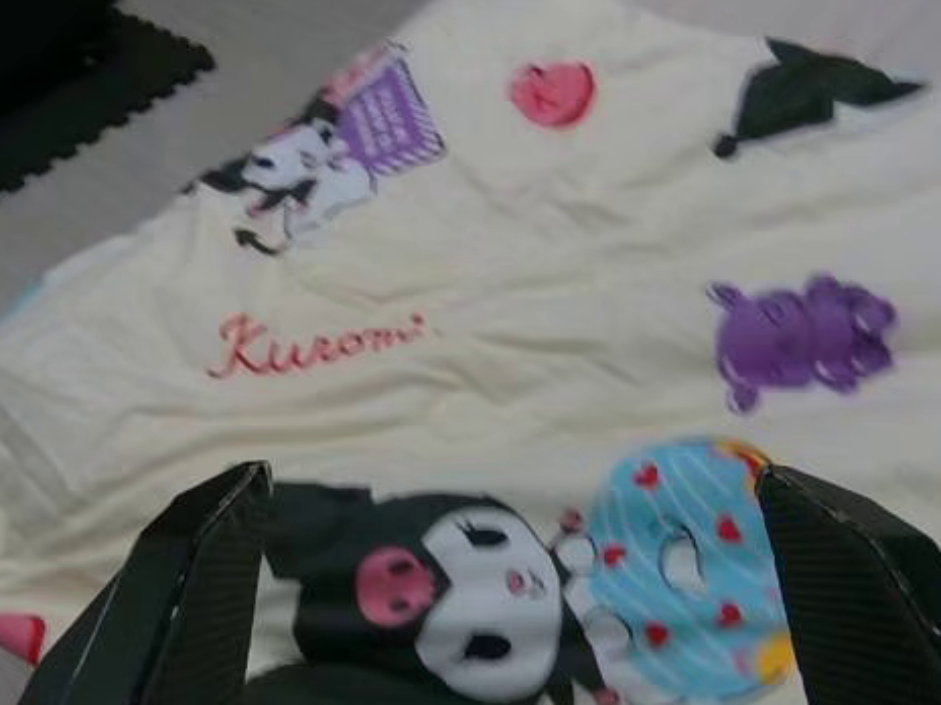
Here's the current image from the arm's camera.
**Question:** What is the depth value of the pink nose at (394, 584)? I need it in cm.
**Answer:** 41.6

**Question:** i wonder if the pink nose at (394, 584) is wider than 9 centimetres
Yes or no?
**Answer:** No.

